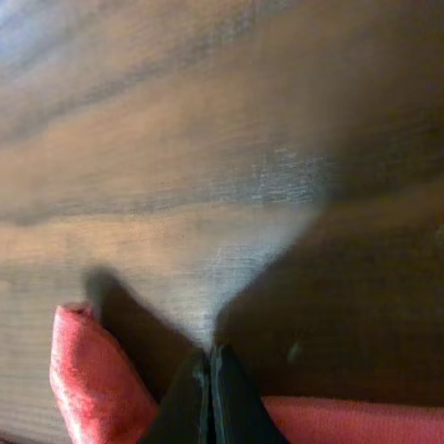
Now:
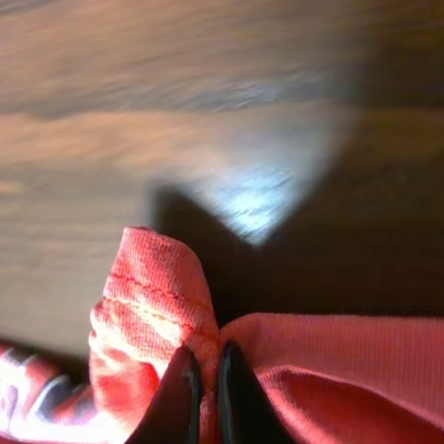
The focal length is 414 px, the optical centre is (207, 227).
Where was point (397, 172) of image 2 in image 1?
[292, 256]
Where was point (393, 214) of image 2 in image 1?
[297, 294]
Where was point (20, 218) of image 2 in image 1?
[7, 311]
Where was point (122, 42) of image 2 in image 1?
[76, 161]
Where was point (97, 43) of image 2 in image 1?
[59, 163]
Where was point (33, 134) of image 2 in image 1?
[16, 237]
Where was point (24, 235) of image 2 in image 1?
[10, 327]
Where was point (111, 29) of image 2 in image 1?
[68, 152]
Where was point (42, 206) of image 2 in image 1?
[23, 300]
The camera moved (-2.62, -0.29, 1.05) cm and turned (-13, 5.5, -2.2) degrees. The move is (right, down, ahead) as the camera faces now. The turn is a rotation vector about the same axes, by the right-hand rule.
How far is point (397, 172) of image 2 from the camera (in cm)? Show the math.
Same point in image 1: (292, 256)
Lens distortion: small
With the camera's turn undone = (292, 256) rotated by (13, -5.5, 2.2) degrees = (252, 164)
Shift in x = 252 - 397 = -145 px
Pixels from centre = 252 - 207 = 45 px
Depth = (focal length × move right - pixels from centre × move ahead) / shift = (414 × (-2.62) - 45 × 1.05) / (-145) = (-1084.68 - 47.25) / (-145) = -1131.93 / (-145) = 7.8 cm
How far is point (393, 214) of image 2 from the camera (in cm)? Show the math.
Same point in image 1: (297, 294)
Lens distortion: small
With the camera's turn undone = (297, 294) rotated by (13, -5.5, 2.2) degrees = (254, 202)
Shift in x = 254 - 393 = -139 px
Pixels from centre = 254 - 207 = 47 px
Depth = (focal length × move right - pixels from centre × move ahead) / shift = (414 × (-2.62) - 47 × 1.05) / (-139) = (-1084.68 - 49.35) / (-139) = -1134.03 / (-139) = 8.2 cm
